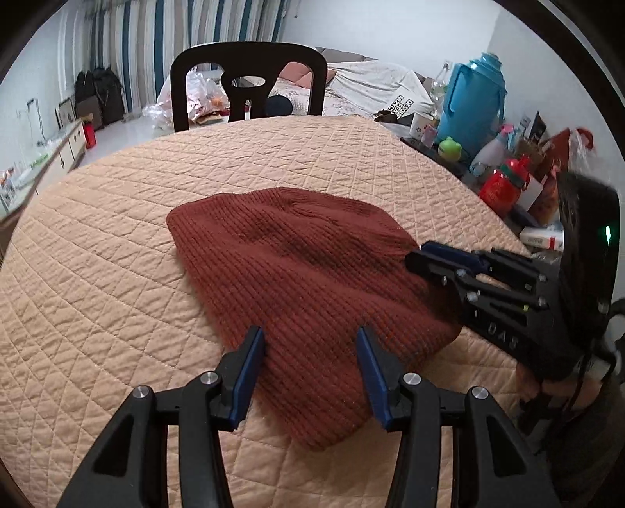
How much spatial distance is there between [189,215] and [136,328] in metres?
0.103

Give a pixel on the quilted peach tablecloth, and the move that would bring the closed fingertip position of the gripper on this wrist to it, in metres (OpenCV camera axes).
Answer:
(116, 273), offset (-0.178, -0.030, 0.041)

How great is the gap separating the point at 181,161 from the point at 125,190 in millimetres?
93

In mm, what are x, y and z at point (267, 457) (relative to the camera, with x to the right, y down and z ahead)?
(-26, 120, 117)

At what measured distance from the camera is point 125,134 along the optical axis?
181.9cm

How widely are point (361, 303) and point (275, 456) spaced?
4.49 inches

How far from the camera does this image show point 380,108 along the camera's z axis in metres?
1.612

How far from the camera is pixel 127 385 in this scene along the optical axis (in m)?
0.122

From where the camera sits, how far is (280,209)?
201 mm

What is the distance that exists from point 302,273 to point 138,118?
3.593m

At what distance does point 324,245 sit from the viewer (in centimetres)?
17.2

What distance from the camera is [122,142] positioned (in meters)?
1.711

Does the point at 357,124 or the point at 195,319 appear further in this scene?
the point at 357,124

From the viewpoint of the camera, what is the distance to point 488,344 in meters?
0.195

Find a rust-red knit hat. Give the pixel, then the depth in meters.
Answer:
[313, 281], 0.147 meters

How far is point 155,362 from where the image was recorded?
0.139m

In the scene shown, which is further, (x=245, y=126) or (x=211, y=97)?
(x=211, y=97)

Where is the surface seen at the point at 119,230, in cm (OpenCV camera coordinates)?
(-20.6, -4.2, 19.9)

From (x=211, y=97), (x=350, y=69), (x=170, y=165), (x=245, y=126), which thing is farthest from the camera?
(x=350, y=69)
